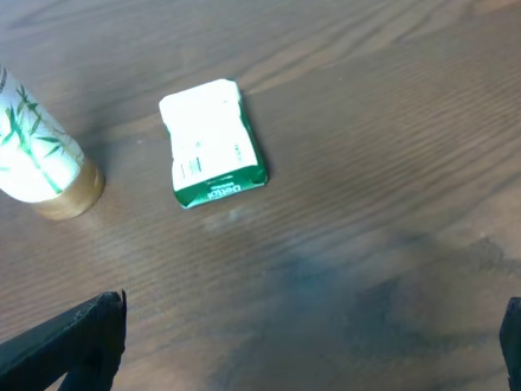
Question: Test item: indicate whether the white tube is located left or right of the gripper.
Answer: left

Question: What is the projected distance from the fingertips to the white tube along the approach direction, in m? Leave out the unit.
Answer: 0.116

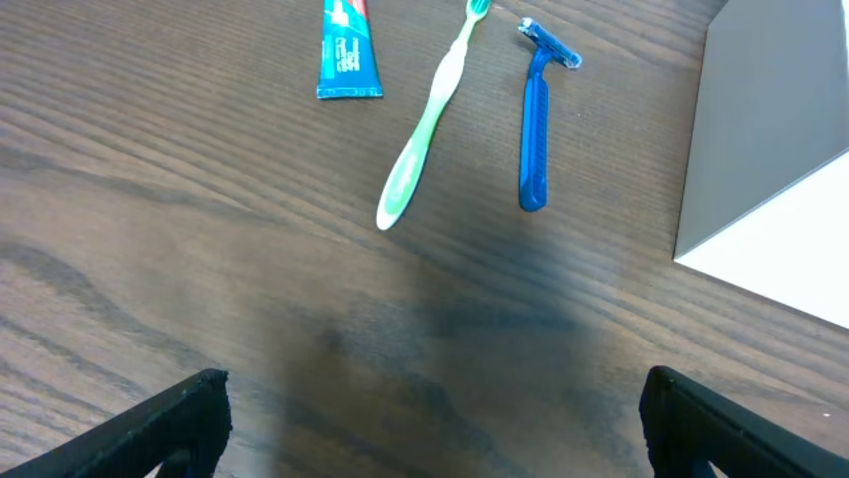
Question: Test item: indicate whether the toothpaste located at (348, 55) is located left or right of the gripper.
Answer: left

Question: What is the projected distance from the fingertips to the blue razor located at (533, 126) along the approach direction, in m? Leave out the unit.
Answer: 0.166

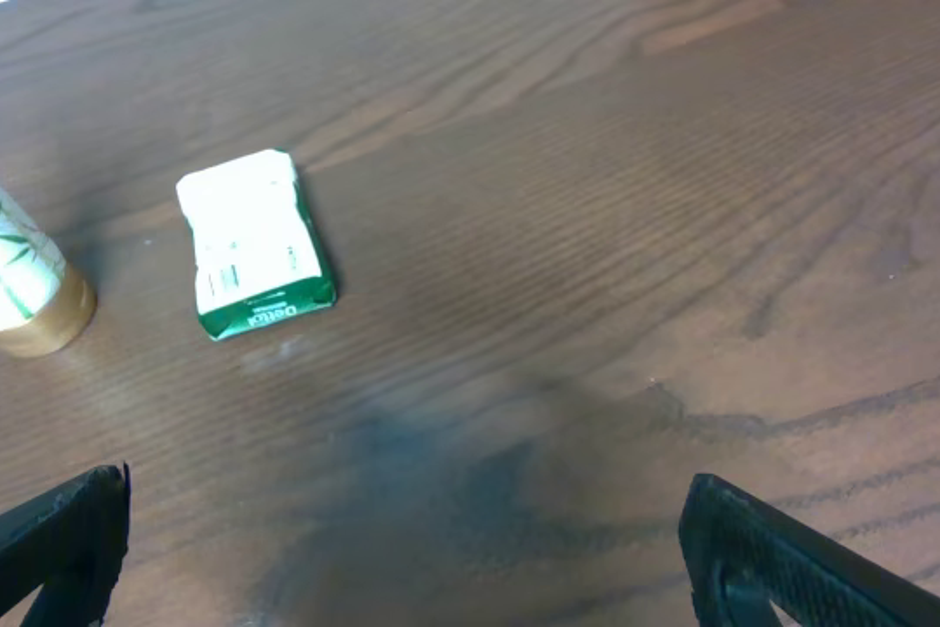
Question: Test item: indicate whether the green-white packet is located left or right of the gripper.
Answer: left

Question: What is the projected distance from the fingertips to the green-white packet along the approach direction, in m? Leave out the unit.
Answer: 0.161

